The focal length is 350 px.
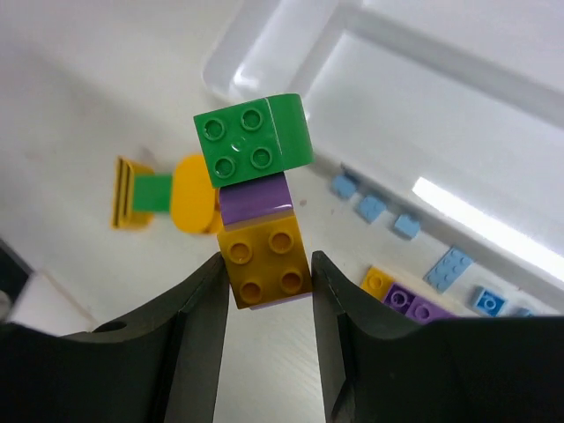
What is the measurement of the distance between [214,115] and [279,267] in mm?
67

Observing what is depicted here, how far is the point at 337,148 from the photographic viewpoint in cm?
27.0

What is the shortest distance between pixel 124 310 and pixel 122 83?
0.218 meters

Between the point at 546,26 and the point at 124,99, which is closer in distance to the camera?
the point at 546,26

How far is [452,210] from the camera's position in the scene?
9.60 inches

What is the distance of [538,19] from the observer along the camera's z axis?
23.8 centimetres

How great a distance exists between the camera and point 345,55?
0.898 feet

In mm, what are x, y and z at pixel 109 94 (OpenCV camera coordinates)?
(-172, -118, 342)

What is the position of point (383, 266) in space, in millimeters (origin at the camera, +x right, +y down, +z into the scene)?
(74, 39, 256)

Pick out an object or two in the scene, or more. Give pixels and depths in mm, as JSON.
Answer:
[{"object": "flat purple lego", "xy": [406, 302], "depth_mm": 216}, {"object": "little yellow lego", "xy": [377, 282], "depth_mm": 239}]

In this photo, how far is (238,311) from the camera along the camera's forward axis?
0.933ft

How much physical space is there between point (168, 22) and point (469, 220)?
1.039 feet

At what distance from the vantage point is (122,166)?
29.4cm

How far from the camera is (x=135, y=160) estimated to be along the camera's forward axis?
32.7 cm

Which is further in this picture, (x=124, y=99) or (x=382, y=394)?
(x=124, y=99)

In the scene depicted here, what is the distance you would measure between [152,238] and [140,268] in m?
0.030

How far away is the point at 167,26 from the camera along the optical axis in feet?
1.081
